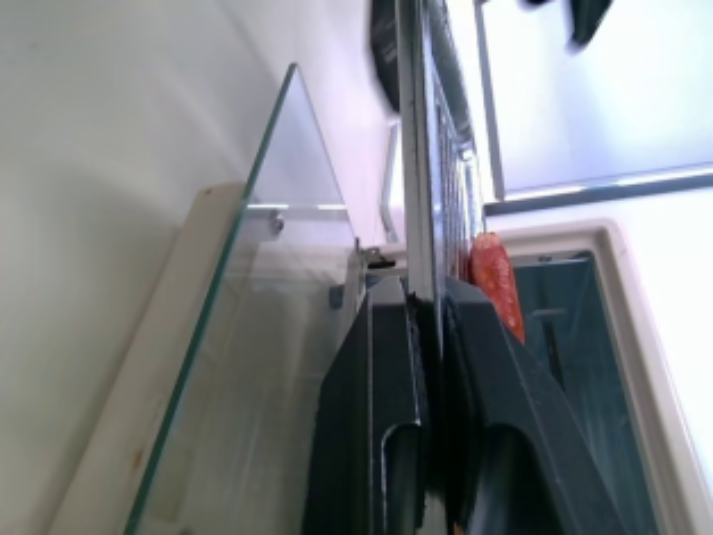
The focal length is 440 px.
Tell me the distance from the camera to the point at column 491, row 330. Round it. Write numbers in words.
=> Seven centimetres.
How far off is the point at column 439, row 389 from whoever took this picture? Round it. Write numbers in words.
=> Seven centimetres.
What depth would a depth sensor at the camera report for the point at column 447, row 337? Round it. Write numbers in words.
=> Seven centimetres.
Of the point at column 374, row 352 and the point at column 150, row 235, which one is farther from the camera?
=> The point at column 150, row 235.
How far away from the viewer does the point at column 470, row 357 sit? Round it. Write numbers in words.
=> Six centimetres.
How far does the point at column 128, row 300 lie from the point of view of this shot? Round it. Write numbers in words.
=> Sixteen centimetres.
